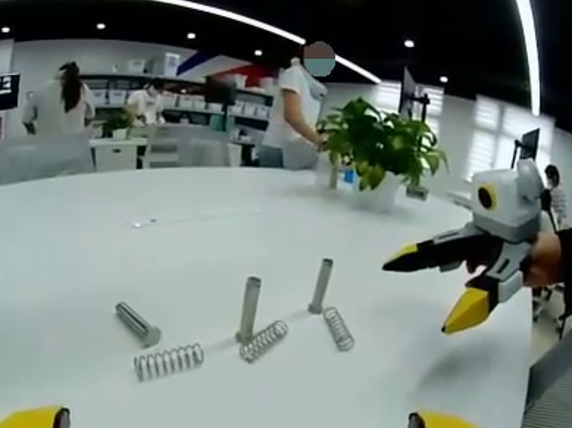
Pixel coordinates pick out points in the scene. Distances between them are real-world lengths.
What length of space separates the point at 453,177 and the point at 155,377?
534.4 cm

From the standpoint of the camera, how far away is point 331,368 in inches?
9.13

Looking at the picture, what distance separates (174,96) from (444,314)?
557.4cm

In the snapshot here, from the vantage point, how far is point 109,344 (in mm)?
204

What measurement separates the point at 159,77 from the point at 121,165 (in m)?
3.082

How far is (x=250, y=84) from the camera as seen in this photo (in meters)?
6.103

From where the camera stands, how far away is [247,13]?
146.59 inches

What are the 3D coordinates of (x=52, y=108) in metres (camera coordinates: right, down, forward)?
(-1.618, -0.866, 1.697)

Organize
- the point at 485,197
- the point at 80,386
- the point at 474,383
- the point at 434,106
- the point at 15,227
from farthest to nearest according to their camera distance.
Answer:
the point at 434,106, the point at 15,227, the point at 485,197, the point at 474,383, the point at 80,386

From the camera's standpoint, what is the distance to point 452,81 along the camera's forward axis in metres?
4.611

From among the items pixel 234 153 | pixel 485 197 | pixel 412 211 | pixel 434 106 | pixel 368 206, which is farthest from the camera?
pixel 434 106

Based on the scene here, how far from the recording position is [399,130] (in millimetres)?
817

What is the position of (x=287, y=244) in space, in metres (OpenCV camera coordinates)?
(0.002, 0.049, 0.500)

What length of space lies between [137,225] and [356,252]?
1.227 ft

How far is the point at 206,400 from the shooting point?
0.176 meters

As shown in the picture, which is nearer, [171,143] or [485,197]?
[485,197]

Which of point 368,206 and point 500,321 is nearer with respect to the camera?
point 500,321

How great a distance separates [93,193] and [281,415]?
2.282ft

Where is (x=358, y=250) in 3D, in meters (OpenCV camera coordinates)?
(0.127, 0.061, 0.533)

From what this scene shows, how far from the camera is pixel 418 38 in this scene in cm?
386.8

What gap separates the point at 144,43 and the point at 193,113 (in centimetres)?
169.5

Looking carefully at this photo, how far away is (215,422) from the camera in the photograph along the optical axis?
15.9cm

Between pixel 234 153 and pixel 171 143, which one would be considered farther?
pixel 234 153
